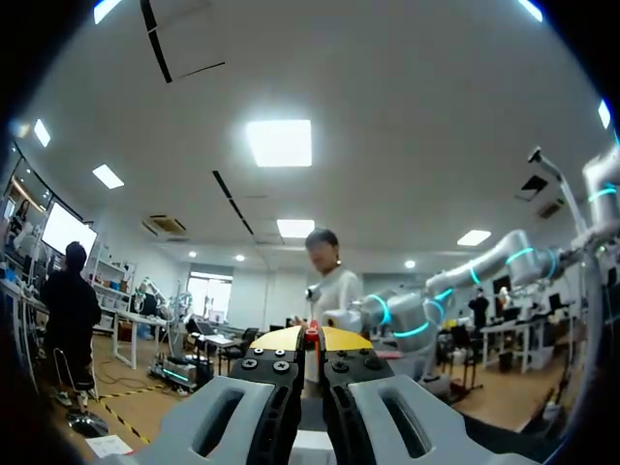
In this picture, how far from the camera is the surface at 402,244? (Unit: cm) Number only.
396.1

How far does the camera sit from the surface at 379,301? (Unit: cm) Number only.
56.6

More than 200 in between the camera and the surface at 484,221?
no

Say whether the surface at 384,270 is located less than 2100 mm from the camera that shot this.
no

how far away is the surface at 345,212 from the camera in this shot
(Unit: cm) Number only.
298.4

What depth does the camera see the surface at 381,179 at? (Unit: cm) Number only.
228.5

